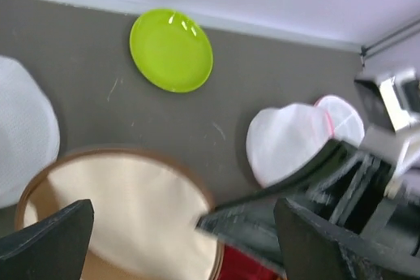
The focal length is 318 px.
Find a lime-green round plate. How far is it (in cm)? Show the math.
Pixel: (170, 50)
Edge pixels: (137, 18), (203, 83)
Span in the image = sqrt((203 - 137)^2 + (83 - 18)^2) = 93 px
Physical span ≈ 15.4 cm
Distance = focal length * physical span / span in the image = 318 * 15.4 / 93 = 52.7 cm
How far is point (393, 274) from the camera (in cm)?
6.4
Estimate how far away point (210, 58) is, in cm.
56.5
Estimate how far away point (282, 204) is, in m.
0.139
